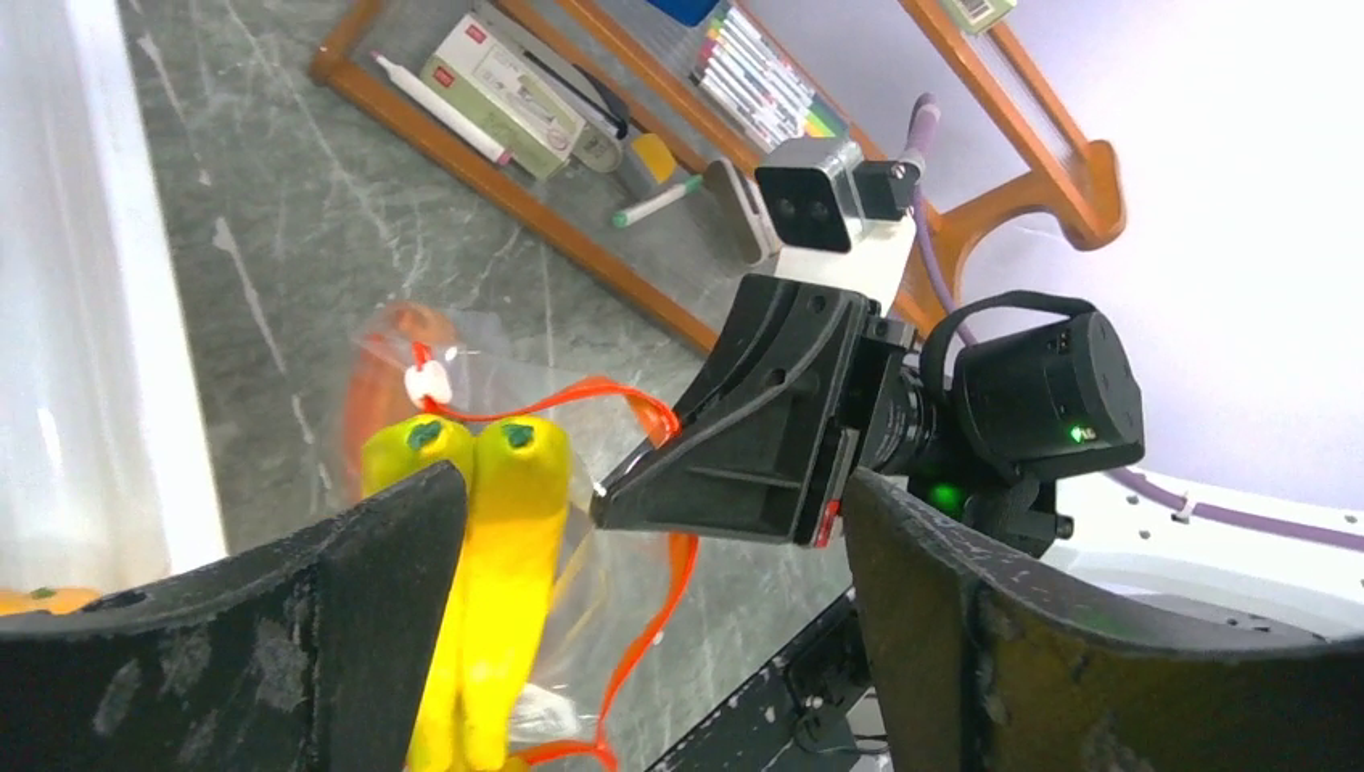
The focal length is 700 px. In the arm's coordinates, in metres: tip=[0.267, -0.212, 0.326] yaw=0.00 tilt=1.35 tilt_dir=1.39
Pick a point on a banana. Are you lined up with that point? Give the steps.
Banana: at (518, 502)
Going straight down, the gripper lands at: (509, 521)
Offset right in the picture ~ 0.001 m
Offset up in the picture ~ 0.005 m
Picture right, in the arm's axes = (cos(yaw), sin(yaw)) = (cos(0.00), sin(0.00)) = (1.000, 0.000)
Picture up, in the arm's axes = (-sin(yaw), cos(yaw)) = (0.000, 1.000)
Move = offset right * picture right + offset up * picture up = 0.001 * (1.000, 0.000) + 0.005 * (0.000, 1.000) = (0.001, 0.005) m
New position = tip + move = (0.267, -0.212) + (0.001, 0.005) = (0.268, -0.207) m
Distance to move = sqrt(0.001**2 + 0.005**2) = 0.005 m
Lined up (within 0.02 m)? 0.005 < 0.02, so yes
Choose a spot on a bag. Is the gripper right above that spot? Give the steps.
Bag: at (623, 571)
Going straight down, the gripper lands at: (509, 521)
Offset right in the picture ~ 0.212 m
Offset up in the picture ~ 0.035 m (as if seen from straight overhead; perspective puts the point's pixel below the landing spot)
Picture right, in the arm's axes = (cos(yaw), sin(yaw)) = (cos(0.00), sin(0.00)) = (1.000, 0.000)
Picture up, in the arm's axes = (-sin(yaw), cos(yaw)) = (0.000, 1.000)
Move = offset right * picture right + offset up * picture up = 0.212 * (1.000, 0.000) + 0.035 * (0.000, 1.000) = (0.212, 0.035) m
New position = tip + move = (0.267, -0.212) + (0.212, 0.035) = (0.479, -0.177) m
Distance to move = sqrt(0.212**2 + 0.035**2) = 0.215 m
Lined up (within 0.02 m)? 0.215 >= 0.02, so no
